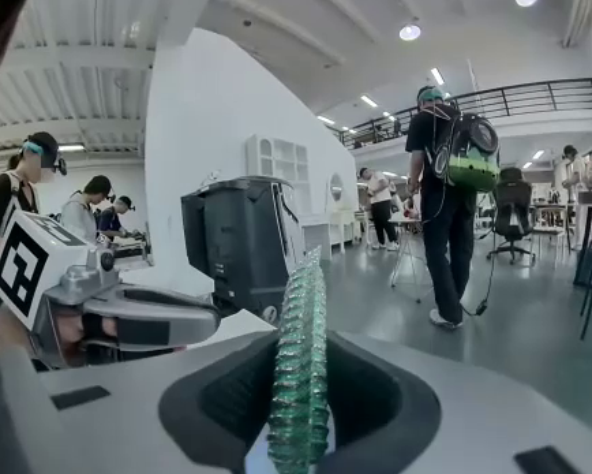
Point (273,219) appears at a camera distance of 1.51 meters.
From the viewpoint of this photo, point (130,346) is 0.13 meters away.
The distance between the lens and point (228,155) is 2.62 meters.
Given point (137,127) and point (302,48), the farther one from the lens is point (302,48).
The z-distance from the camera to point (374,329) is 1.28 meters.
